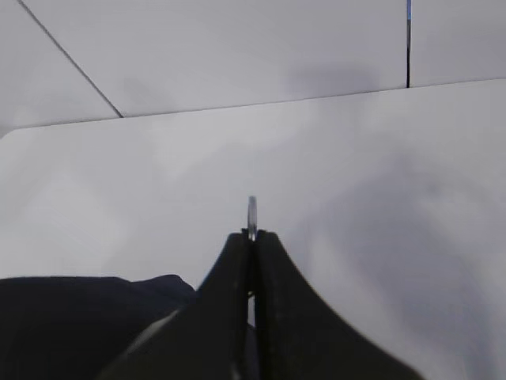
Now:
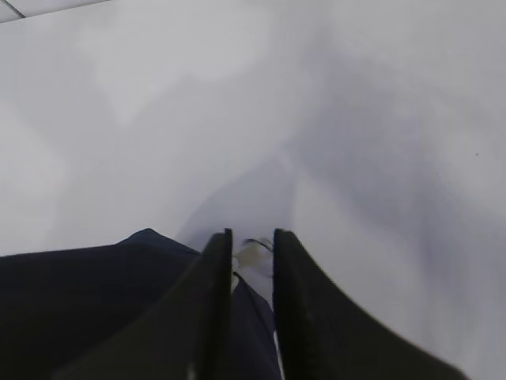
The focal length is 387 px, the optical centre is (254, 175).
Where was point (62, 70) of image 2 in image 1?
[145, 161]
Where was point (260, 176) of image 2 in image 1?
[310, 269]
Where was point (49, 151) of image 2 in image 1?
[126, 229]
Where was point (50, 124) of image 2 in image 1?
[129, 205]
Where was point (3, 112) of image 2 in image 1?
[91, 191]
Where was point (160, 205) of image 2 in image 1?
hidden
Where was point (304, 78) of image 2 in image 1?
[352, 187]
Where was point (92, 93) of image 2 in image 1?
[168, 182]
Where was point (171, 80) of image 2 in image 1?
[237, 178]
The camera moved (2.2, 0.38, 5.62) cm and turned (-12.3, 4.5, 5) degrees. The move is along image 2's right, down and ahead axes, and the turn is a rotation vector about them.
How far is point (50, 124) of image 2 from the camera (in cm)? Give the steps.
Match in image 1: (129, 205)
Lens distortion: small
With the camera's turn undone = (129, 205) rotated by (12.3, -4.5, -5) degrees = (93, 134)
Disparity in x = 93 - 50 = 43 px
Pixels from centre = 93 - 254 = -161 px
Depth = (focal length * move right - pixels from centre * move ahead) / disparity = (387 * 2.2 - (-161) * 5.62) / 43 = (851.4 - (-904.82)) / 43 = 1756.22 / 43 = 40.8 cm
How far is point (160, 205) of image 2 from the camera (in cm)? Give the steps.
Match in image 1: hidden, so can't triangulate
Depth by eye: about 34.3 cm
